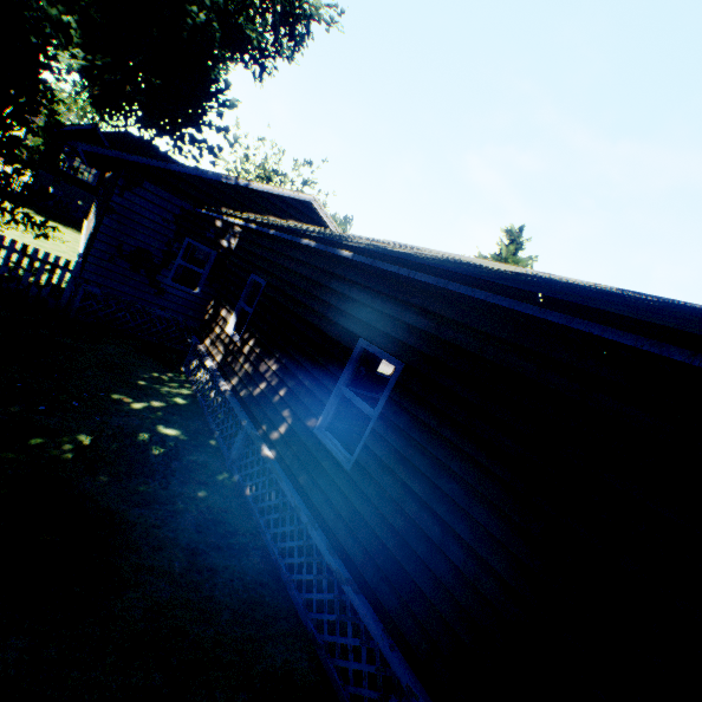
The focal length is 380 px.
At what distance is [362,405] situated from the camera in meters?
5.12

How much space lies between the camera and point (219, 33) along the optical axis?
22237 mm

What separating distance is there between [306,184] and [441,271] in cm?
6433

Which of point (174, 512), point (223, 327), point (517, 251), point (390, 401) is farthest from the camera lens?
point (517, 251)

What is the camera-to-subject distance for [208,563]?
5030 millimetres

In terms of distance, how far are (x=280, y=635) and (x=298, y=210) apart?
12.4 meters

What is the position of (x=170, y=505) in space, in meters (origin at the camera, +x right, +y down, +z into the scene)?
(-2.74, 2.35, 5.73)

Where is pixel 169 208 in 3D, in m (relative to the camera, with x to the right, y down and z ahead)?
(-5.43, -4.26, 11.45)

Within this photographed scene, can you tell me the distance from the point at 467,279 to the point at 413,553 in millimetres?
2872

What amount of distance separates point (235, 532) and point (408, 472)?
3.24 m

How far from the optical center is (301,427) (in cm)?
601

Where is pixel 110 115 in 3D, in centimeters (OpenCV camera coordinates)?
(-1685, -1653, 2699)

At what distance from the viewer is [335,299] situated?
641cm

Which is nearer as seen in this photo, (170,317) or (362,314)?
(362,314)

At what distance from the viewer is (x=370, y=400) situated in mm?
15026

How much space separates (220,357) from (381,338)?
217 inches

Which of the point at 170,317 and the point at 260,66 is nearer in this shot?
the point at 170,317

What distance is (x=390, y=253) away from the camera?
151 inches

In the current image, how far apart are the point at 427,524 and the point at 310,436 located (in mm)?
2416

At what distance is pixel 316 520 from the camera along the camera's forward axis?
16.8ft

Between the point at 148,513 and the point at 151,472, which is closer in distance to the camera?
the point at 148,513

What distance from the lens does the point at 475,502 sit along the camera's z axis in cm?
358

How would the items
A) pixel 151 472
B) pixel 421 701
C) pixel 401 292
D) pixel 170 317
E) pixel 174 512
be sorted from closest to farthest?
pixel 421 701 < pixel 401 292 < pixel 174 512 < pixel 151 472 < pixel 170 317
